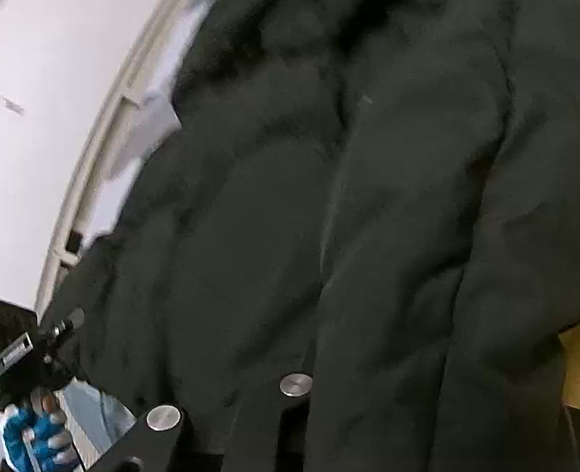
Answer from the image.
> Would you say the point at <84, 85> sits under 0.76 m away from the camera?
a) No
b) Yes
a)
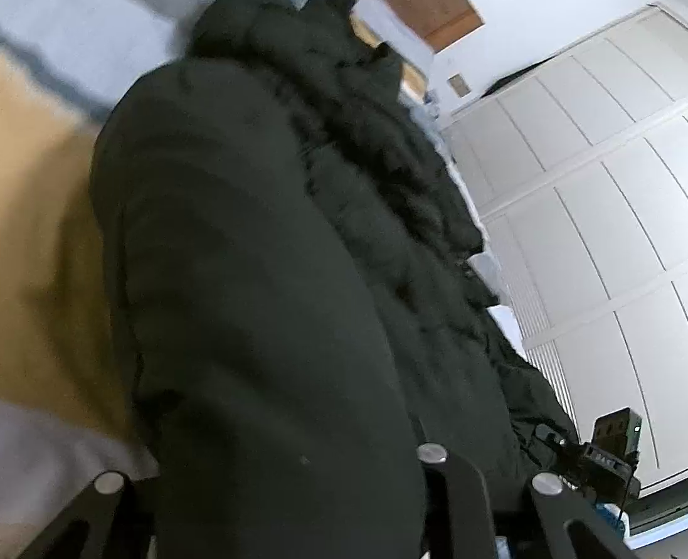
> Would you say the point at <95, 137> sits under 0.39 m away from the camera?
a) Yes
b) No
a)
